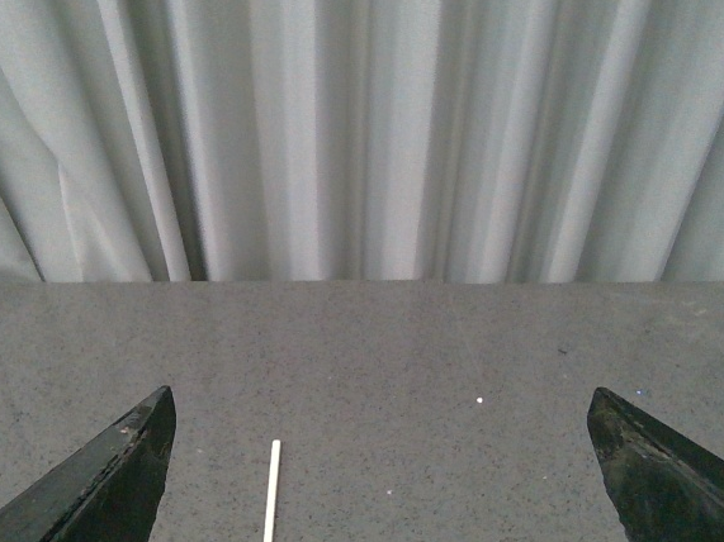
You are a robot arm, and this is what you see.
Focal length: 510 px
the chopstick seen at <269, 516> fingertip range:
33 centimeters
